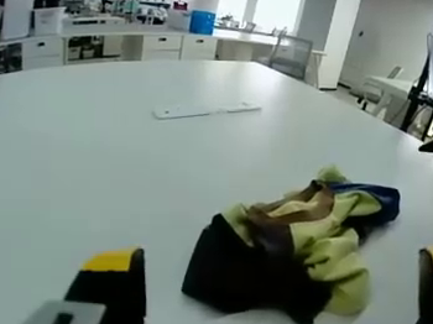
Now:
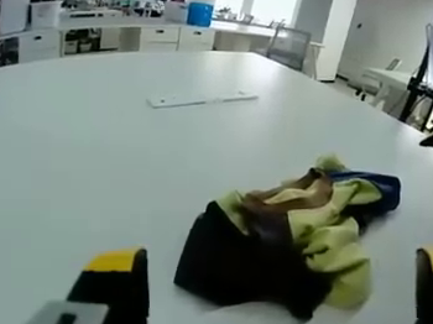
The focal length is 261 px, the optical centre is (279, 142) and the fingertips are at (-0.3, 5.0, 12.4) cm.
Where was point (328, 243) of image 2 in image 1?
[329, 253]
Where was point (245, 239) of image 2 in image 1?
[250, 250]
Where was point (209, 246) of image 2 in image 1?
[215, 257]
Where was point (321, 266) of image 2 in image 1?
[321, 275]
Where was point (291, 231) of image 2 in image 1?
[293, 243]
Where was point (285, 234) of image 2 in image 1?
[287, 245]
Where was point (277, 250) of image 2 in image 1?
[280, 260]
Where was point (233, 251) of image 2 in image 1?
[238, 262]
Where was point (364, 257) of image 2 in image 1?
[362, 267]
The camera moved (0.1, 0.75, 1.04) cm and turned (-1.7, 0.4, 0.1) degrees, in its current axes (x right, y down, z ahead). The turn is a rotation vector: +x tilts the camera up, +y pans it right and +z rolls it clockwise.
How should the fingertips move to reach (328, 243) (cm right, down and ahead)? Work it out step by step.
Same point in image 1: (329, 253)
Lens distortion: too large to triangulate
Depth by eye ~ 22.4 cm
Right of the camera ~ 4.5 cm
Down from the camera ~ 9.2 cm
Offset = (right, down, depth) - fingertips = (4.5, 9.2, 22.4) - (-0.3, 5.0, 12.4) = (4.8, 4.2, 10.0) cm
Is that point where the fingertips would close? no
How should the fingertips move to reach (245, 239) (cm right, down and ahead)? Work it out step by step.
Same point in image 1: (250, 250)
Lens distortion: small
With the camera's turn undone = (250, 250) rotated by (1.7, -0.4, -0.1) degrees = (249, 241)
Disparity in x = 249 - 245 = 4 px, too small to triangulate
Depth by eye ~ 22.8 cm
Right of the camera ~ -3.1 cm
Down from the camera ~ 9.0 cm
Offset = (right, down, depth) - fingertips = (-3.1, 9.0, 22.8) - (-0.3, 5.0, 12.4) = (-2.8, 4.0, 10.4) cm
Is that point where the fingertips would close? no
